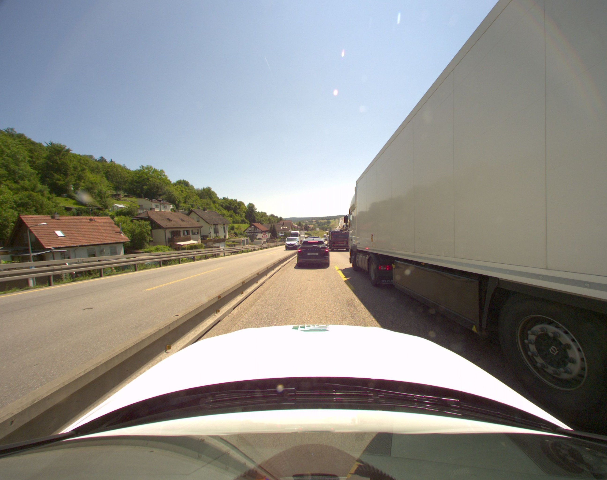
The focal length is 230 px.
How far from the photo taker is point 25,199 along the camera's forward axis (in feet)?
118

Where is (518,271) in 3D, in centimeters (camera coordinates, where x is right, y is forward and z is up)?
(202, 217, -31)

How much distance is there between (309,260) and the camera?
11822 mm

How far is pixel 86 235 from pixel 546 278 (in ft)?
160

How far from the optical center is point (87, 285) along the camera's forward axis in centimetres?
817

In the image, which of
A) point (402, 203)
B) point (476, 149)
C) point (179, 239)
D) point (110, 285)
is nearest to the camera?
point (476, 149)

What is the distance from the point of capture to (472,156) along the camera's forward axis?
9.02 feet

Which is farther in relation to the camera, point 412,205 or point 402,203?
point 402,203

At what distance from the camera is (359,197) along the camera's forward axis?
9044 millimetres

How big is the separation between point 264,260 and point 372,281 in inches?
448

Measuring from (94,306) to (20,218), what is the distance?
42.1 meters

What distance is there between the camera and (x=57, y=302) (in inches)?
230

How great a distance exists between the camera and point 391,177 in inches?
216

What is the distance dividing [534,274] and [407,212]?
106 inches

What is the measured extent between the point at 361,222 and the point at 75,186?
337 ft

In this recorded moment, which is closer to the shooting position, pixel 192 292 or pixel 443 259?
pixel 443 259

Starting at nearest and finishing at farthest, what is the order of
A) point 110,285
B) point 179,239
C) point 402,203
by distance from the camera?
point 402,203, point 110,285, point 179,239

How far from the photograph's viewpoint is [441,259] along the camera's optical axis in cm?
347

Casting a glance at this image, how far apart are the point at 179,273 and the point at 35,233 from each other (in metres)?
35.3

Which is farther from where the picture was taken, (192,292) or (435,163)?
(192,292)

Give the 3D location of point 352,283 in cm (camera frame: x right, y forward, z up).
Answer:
(151, 764, -150)

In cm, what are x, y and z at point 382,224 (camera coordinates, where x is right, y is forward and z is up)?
(204, 624, 38)

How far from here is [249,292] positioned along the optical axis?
6229 mm
